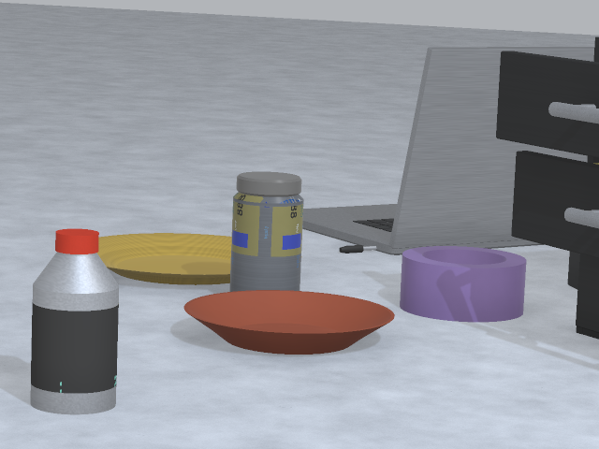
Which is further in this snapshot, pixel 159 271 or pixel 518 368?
pixel 159 271

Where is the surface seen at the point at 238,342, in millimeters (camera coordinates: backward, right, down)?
(-1575, -49, 94)

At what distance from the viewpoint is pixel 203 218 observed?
2.23 meters

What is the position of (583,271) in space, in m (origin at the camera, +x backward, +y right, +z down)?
(-1.669, 0.240, 0.040)

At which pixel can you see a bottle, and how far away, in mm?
[75, 329], 1349 mm

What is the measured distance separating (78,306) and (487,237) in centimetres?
83.0

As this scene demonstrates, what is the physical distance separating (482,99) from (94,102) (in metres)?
1.53

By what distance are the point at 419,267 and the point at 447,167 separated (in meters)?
0.32

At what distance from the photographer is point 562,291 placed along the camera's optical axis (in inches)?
74.17

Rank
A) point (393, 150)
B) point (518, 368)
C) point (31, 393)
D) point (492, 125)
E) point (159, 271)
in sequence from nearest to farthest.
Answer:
point (31, 393) → point (518, 368) → point (159, 271) → point (492, 125) → point (393, 150)

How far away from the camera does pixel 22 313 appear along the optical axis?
5.513 ft

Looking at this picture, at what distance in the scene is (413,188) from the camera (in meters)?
2.02

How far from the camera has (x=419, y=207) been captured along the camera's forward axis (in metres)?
2.03

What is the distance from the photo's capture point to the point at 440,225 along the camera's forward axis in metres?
2.06

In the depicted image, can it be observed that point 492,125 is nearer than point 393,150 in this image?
Yes

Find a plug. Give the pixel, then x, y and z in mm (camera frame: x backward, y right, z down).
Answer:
[356,249], at (-2043, 59, 26)

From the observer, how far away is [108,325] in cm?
136.2

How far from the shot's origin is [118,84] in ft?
12.47

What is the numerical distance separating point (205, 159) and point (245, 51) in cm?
207.0
